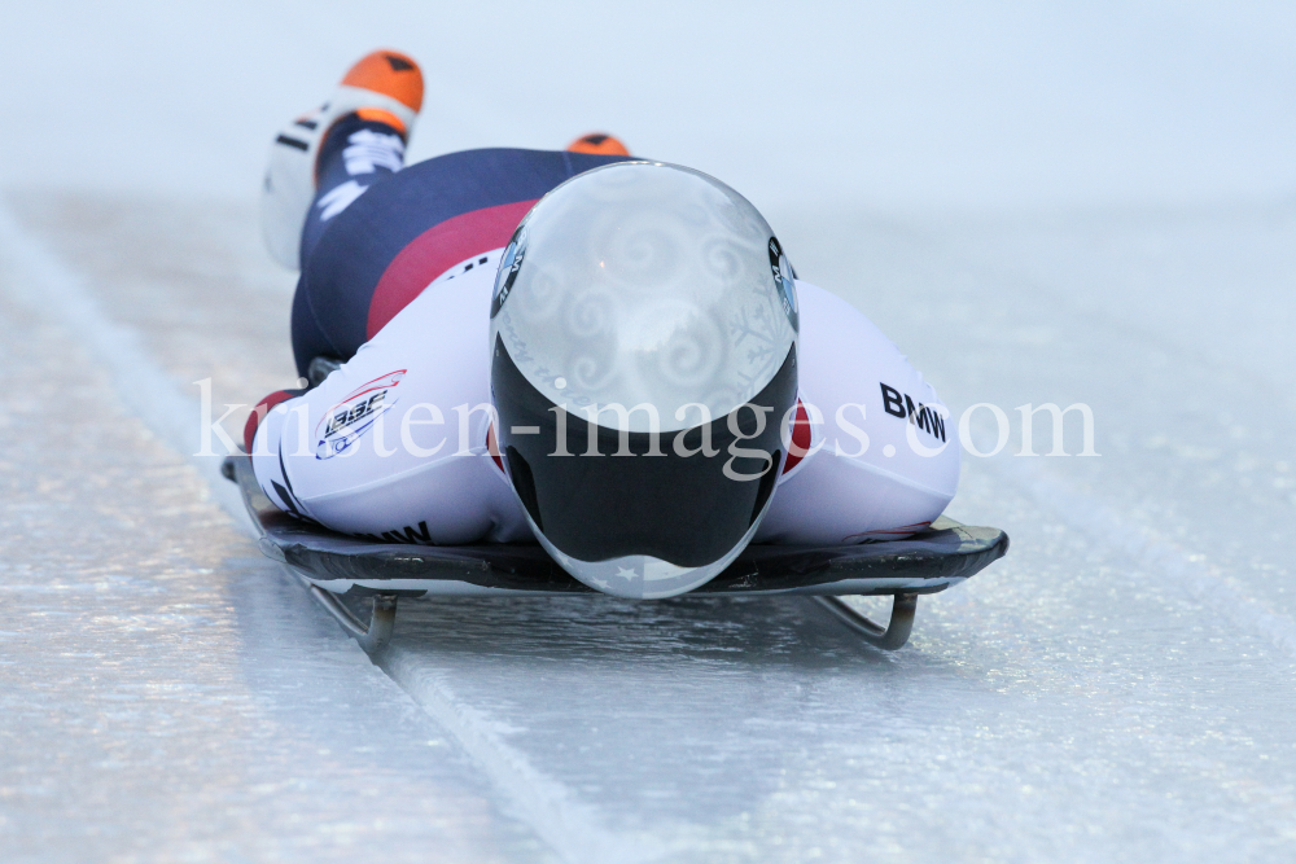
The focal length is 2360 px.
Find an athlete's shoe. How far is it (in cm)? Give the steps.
Pixel: (305, 136)
Opposite edges: (263, 235), (403, 56)
Size in pixels = √((403 − 263)² + (235 − 56)²) = 227 px
Real size ≈ 24.6 cm
Distance from the camera = focal length × real size ÷ size in pixels = 2360 × 24.6 ÷ 227 = 255.8 cm
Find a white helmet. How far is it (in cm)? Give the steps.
Pixel: (646, 376)
Opposite edges: (642, 162), (646, 593)
Size in pixels = √((646 − 642)² + (593 − 162)²) = 431 px
Real size ≈ 28.5 cm
Distance from the camera = focal length × real size ÷ size in pixels = 2360 × 28.5 ÷ 431 = 156.1 cm
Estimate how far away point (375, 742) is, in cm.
156.6
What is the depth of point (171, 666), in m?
1.696
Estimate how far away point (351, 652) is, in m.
1.738
